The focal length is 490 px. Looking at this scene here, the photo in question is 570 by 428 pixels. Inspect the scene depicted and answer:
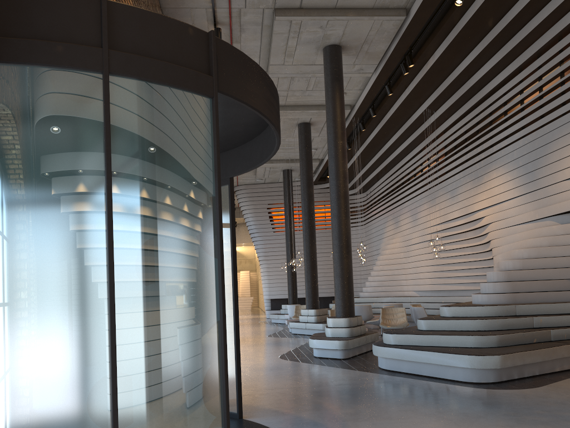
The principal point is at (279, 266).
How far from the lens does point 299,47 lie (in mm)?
9604

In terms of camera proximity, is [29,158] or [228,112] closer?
[29,158]

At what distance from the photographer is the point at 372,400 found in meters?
5.48

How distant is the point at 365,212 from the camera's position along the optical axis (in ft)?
70.5

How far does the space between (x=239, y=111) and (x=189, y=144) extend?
4.60 ft

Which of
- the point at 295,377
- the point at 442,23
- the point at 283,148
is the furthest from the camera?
the point at 283,148

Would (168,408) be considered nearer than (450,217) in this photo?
Yes

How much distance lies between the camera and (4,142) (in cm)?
228

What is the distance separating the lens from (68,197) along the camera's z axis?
2.34m

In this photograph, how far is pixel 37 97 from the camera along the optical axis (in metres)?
2.32

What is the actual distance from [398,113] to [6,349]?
1235cm

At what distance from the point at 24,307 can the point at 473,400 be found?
461 centimetres

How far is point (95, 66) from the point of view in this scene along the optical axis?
240cm

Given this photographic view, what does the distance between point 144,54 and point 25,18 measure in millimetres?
556

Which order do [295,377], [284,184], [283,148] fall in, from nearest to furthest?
[295,377] → [283,148] → [284,184]

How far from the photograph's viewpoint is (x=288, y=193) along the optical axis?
63.2ft

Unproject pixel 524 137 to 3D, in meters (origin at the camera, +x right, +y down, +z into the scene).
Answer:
(4.56, -2.41, 9.13)

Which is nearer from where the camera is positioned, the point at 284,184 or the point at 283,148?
the point at 283,148

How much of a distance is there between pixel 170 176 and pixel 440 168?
11748 millimetres

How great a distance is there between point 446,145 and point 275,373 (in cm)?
836

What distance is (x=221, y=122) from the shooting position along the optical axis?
13.7ft

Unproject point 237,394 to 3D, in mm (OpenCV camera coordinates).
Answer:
(-414, 1273, 4919)

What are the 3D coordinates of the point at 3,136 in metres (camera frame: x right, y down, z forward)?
(-1.28, -0.61, 2.28)
